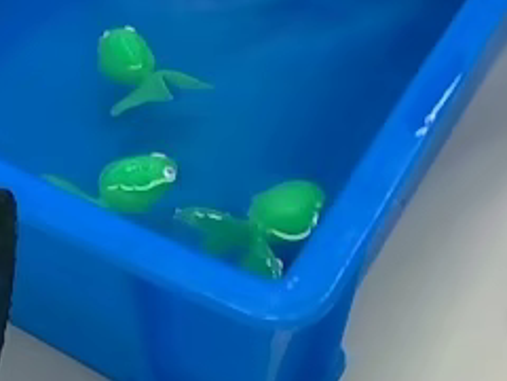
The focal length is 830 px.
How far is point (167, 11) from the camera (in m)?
0.29
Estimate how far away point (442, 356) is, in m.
0.23
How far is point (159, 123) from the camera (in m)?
0.26
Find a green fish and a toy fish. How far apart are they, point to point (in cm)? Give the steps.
Green fish: pixel (125, 56), depth: about 25.8 cm
Toy fish: pixel (284, 214), depth: about 22.9 cm
Difference across the image: about 6.9 cm
Depth difference = 25.8 - 22.9 = 2.9 cm
Total distance = sqrt(difference across the image^2 + depth difference^2) = sqrt(6.9^2 + 2.9^2) = 7.5 cm
